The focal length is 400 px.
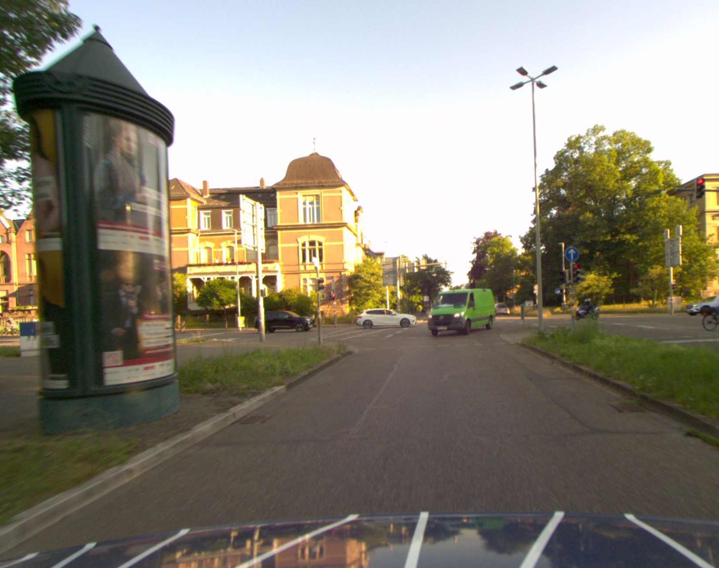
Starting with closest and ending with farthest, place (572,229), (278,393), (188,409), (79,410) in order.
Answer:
(79,410) → (188,409) → (278,393) → (572,229)

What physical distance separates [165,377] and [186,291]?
141 feet

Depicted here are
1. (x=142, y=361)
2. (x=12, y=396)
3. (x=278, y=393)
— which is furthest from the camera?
(x=12, y=396)

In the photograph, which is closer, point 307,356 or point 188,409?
point 188,409

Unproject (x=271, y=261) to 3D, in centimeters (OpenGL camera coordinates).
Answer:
(-892, 224, -4548)

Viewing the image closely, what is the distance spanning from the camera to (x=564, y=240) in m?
52.7

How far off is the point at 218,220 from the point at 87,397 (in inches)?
1813

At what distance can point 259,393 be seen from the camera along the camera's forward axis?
7.79 metres

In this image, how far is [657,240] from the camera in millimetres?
39381

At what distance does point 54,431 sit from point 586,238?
56.4m

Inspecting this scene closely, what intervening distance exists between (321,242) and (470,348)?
33.0 metres

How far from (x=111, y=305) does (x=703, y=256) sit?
50395 mm

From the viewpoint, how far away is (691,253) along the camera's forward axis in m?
39.0

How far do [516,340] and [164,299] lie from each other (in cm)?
1338

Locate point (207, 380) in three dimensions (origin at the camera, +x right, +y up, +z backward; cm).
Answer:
(-301, -200, -865)

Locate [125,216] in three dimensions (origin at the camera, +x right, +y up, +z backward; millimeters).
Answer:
(-2926, 842, -5799)

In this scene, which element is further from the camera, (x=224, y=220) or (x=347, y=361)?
(x=224, y=220)

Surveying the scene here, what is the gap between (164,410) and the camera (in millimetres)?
5965

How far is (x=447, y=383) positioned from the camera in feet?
26.6

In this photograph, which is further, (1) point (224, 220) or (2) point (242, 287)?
(1) point (224, 220)

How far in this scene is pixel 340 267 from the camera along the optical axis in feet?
147

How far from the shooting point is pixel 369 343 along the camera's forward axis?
18.0 m

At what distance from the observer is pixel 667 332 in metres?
15.7
